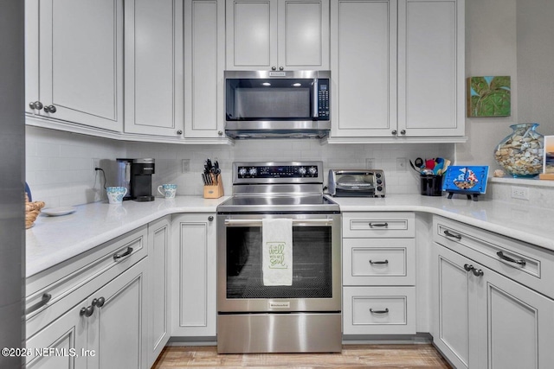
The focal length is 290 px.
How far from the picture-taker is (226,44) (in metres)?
2.10

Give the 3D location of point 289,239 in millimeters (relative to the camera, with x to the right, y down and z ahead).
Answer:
(75, 333, 1765)

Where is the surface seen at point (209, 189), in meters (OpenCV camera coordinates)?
(-0.50, 0.04, 2.17)

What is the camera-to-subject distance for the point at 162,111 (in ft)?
6.59

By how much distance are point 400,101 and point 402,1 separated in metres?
0.71

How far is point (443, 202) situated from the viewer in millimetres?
1896

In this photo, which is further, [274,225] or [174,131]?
[174,131]

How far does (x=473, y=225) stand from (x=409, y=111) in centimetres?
107

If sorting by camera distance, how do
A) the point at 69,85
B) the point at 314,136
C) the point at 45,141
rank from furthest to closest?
1. the point at 314,136
2. the point at 45,141
3. the point at 69,85

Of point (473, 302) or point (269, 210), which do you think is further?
point (269, 210)

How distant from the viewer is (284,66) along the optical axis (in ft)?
6.86

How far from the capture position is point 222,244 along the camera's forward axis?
1796 millimetres

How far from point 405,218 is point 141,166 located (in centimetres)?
178

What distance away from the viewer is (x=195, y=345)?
190cm

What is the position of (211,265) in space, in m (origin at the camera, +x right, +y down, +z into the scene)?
(-0.40, 0.50, 1.82)

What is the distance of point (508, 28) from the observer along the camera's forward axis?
2.21 meters

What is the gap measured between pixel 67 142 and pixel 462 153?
2706 millimetres

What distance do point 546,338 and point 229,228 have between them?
1455 mm

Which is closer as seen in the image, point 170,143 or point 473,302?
point 473,302

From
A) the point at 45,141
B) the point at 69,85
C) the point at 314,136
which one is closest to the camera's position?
the point at 69,85

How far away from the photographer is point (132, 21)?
5.98 feet

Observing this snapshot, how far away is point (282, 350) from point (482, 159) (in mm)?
1997

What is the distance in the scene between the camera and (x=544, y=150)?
1.66 metres
